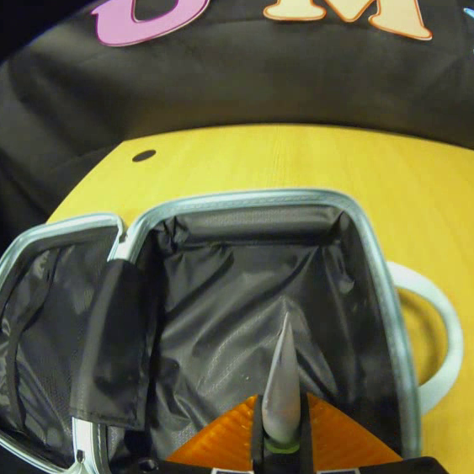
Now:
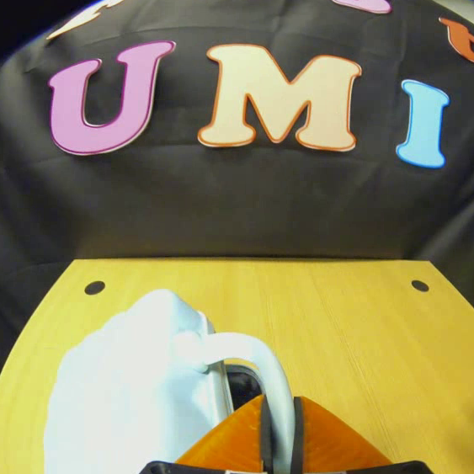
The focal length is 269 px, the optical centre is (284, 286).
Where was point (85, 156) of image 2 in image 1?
[134, 44]
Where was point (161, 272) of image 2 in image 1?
[221, 143]
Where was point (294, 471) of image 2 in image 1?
on the gripper
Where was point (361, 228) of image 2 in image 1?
[444, 115]
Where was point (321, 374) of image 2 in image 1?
[412, 242]
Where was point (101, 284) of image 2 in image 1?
[151, 152]
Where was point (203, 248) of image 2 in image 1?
[269, 120]
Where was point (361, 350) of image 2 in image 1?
[455, 227]
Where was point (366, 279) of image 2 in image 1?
[451, 166]
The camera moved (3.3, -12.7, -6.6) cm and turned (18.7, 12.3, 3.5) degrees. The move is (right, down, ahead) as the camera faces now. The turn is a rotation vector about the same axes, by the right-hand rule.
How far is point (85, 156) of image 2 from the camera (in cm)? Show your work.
In image 1: (134, 44)
Lens distortion: too large to triangulate
Depth ≈ 39.5 cm
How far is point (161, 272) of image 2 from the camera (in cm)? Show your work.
In image 1: (221, 143)
Lens distortion: too large to triangulate
Depth ≈ 59.5 cm
